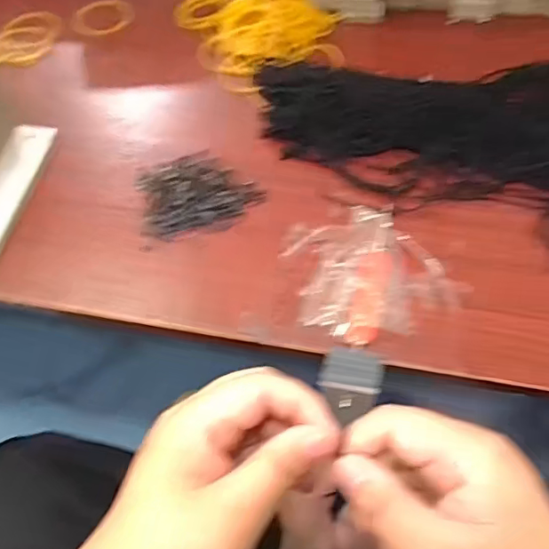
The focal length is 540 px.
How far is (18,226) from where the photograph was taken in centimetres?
38.8

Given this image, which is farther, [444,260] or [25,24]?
[25,24]

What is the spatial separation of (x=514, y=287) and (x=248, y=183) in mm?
197

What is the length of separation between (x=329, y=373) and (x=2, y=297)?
8.76 inches

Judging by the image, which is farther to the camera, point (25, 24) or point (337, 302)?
point (25, 24)

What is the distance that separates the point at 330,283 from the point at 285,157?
0.116m

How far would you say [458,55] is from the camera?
1.564 feet

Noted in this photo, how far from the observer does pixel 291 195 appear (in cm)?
39.1

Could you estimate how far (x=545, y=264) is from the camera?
13.86 inches

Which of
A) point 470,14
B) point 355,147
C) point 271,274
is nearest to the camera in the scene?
point 271,274

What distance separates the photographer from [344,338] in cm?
32.9

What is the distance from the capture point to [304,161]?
408 millimetres

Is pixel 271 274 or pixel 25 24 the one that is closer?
pixel 271 274

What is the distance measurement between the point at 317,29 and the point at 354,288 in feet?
0.846

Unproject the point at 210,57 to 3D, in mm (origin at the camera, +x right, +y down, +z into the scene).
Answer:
(-56, -188, 477)

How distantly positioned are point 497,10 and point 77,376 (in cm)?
107.9

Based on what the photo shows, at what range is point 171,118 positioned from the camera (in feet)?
1.433

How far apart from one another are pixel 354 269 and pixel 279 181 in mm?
92

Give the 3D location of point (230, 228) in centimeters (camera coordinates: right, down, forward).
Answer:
(-3.1, -3.2, 37.9)

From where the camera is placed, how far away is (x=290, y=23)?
1.547 feet

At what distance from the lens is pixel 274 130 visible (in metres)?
0.419

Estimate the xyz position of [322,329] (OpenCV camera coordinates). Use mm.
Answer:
(30, 35, 336)

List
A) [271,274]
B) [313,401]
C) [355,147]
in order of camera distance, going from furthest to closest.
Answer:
[355,147] > [271,274] > [313,401]
